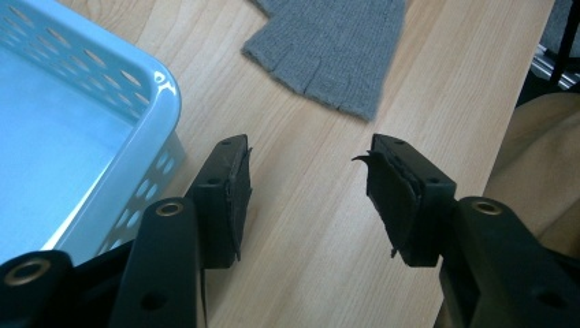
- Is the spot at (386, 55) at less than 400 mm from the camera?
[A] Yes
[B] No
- [A] Yes
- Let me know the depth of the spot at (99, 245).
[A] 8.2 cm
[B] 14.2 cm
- [A] 8.2 cm
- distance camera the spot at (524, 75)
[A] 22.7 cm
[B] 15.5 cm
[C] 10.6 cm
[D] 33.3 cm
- [A] 22.7 cm
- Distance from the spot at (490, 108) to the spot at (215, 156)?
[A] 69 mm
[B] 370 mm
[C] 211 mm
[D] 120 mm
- [C] 211 mm
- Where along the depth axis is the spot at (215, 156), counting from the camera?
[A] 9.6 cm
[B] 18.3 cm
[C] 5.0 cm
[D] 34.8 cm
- [A] 9.6 cm
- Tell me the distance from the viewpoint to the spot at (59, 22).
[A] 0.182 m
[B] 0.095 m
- [B] 0.095 m
